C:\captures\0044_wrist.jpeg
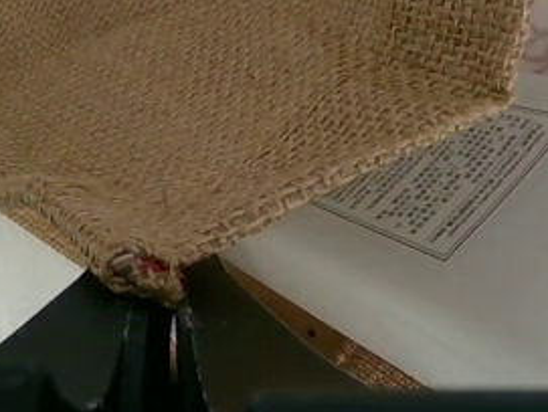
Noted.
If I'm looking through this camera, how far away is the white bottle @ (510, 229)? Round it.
Around 17 centimetres.

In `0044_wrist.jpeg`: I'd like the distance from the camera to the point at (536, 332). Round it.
Approximately 15 centimetres.

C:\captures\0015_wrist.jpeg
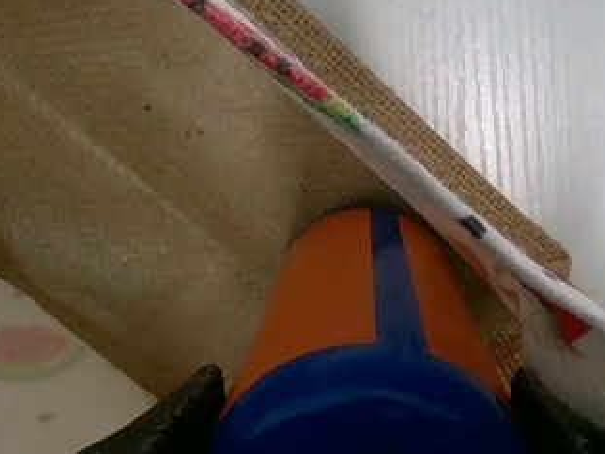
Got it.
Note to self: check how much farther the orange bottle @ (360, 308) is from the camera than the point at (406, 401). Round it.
3 centimetres more distance.

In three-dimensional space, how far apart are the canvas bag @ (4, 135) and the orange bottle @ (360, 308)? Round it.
14 centimetres or so.

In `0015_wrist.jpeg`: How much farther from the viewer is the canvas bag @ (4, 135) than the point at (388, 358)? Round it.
Just about 12 centimetres.

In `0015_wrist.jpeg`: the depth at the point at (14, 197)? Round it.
It's roughly 23 centimetres from the lens.

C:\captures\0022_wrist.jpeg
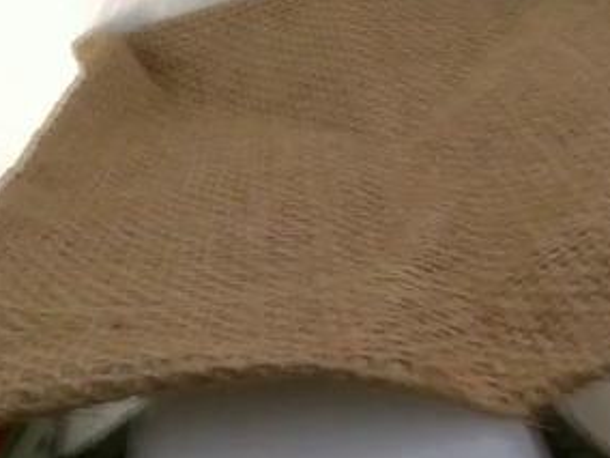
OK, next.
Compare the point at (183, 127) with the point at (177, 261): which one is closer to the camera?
It's the point at (177, 261).

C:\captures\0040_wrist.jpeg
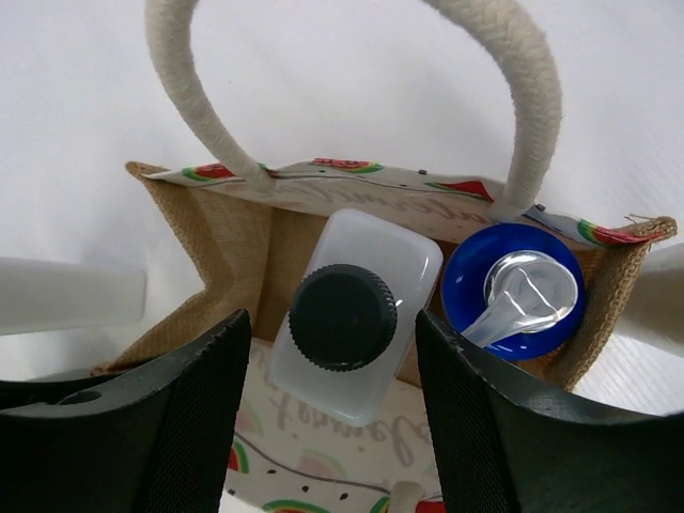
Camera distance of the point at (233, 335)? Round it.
12 centimetres from the camera.

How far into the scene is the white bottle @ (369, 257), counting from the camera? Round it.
Looks like 16 centimetres.

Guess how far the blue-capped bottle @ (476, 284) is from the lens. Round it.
That's 17 centimetres.

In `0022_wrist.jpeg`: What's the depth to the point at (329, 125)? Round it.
Maybe 18 centimetres.

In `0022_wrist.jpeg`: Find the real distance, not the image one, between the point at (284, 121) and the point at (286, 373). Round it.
It comes to 10 centimetres.

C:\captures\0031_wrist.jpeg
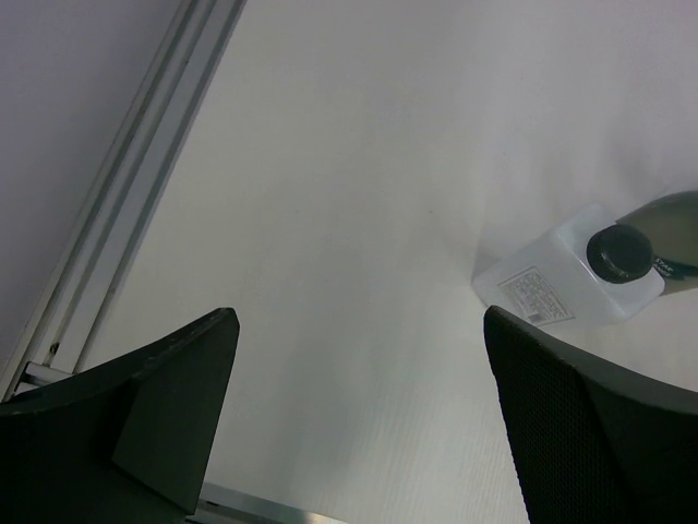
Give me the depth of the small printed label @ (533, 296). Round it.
Roughly 33 centimetres.

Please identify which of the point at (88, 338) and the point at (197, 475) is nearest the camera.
The point at (197, 475) is nearer.

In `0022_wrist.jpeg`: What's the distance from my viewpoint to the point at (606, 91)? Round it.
It's roughly 13 centimetres from the lens.

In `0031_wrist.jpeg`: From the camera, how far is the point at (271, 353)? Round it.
40 centimetres or so.

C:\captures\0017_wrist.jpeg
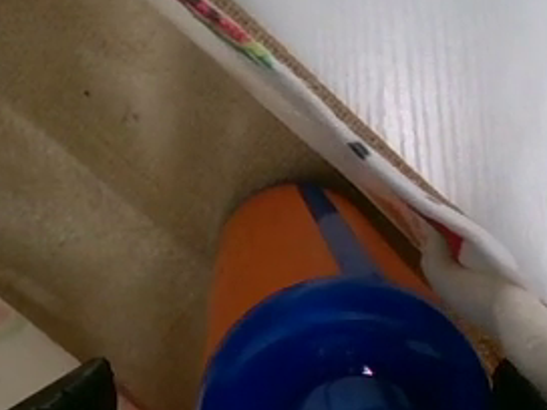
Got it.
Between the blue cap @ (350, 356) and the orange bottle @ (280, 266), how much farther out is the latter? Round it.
It's 4 centimetres farther away.

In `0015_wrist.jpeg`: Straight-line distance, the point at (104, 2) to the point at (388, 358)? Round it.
Just about 15 centimetres.

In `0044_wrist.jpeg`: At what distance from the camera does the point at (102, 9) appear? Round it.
Around 19 centimetres.

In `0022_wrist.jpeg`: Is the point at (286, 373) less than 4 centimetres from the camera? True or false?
false

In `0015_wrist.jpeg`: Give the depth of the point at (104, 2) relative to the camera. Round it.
I'd say 22 centimetres.

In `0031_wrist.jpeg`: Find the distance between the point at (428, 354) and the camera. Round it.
Looks like 40 centimetres.

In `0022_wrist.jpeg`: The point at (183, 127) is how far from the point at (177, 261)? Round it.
Around 7 centimetres.

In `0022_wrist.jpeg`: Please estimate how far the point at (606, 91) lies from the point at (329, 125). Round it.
Approximately 6 centimetres.

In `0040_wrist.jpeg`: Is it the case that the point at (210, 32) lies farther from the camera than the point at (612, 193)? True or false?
true

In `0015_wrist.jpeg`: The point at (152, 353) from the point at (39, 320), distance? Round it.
Best guess: 4 centimetres.

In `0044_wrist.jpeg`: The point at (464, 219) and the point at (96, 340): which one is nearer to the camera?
It's the point at (96, 340).

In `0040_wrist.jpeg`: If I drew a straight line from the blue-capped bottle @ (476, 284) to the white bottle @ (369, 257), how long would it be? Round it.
Roughly 5 centimetres.

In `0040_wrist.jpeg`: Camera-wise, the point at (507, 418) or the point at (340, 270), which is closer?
The point at (507, 418), by the look of it.

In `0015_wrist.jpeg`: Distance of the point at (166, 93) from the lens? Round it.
Estimated at 22 centimetres.

